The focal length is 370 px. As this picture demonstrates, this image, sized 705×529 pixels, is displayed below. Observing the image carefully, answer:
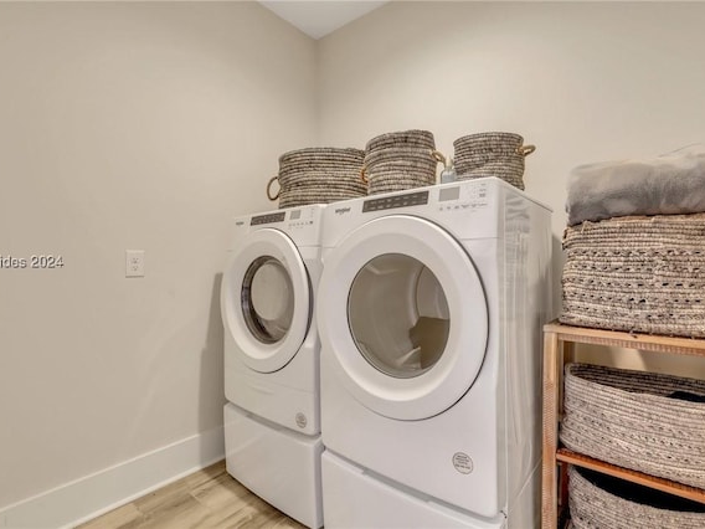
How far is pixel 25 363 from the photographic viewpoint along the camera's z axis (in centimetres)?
129

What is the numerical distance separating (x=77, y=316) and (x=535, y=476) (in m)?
1.69

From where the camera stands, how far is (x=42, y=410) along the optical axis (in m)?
1.32

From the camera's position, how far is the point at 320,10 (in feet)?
6.78

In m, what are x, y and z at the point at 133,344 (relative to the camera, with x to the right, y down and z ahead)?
(-0.89, 0.33, 1.54)

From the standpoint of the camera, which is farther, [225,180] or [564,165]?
[225,180]

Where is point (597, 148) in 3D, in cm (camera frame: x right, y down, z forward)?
(93, -44, 137)

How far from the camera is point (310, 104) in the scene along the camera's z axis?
7.64ft

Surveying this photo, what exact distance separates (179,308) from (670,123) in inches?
80.1

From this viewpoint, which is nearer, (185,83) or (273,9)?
(185,83)

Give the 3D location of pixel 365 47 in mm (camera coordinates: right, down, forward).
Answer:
(78, -1236, 2104)

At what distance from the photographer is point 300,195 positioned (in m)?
1.55

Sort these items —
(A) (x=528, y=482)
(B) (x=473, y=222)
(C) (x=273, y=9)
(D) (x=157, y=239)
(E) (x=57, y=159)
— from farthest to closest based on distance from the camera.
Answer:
(C) (x=273, y=9), (D) (x=157, y=239), (E) (x=57, y=159), (A) (x=528, y=482), (B) (x=473, y=222)

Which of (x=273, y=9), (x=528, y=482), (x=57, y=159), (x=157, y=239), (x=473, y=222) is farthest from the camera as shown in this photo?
(x=273, y=9)

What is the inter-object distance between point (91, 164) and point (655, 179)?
1.83 m

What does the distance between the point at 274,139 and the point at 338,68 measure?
2.04ft

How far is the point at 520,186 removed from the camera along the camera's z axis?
1.35 meters

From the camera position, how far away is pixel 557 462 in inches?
42.5

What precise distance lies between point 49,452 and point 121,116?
1.27 m

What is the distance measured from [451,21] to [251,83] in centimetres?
105

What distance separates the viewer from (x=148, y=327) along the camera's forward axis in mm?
1580

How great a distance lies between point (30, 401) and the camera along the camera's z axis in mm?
1300
